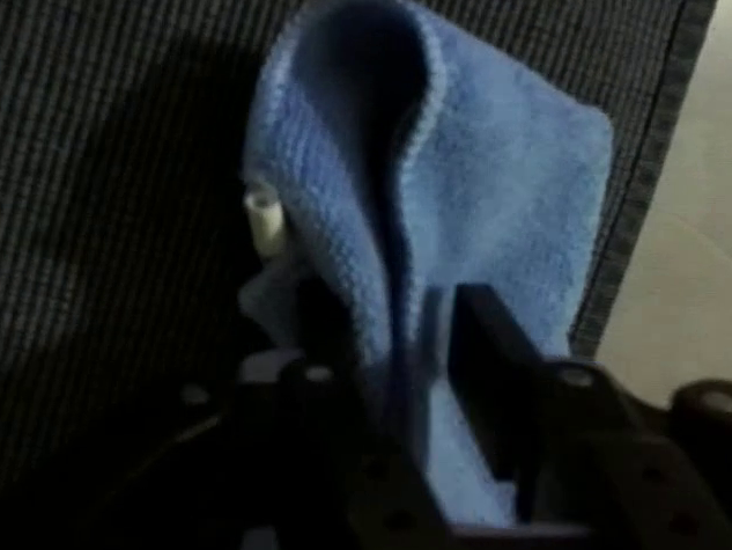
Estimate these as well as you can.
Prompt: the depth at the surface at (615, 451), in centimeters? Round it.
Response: Approximately 11 centimeters

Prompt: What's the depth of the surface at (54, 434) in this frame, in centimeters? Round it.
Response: Approximately 18 centimeters

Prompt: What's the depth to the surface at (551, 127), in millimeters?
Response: Approximately 169 millimeters

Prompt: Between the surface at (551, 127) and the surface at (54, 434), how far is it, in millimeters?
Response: Approximately 121 millimeters

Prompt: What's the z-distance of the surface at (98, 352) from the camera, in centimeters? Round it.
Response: Approximately 18 centimeters

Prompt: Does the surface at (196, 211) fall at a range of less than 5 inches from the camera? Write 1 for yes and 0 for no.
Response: 0

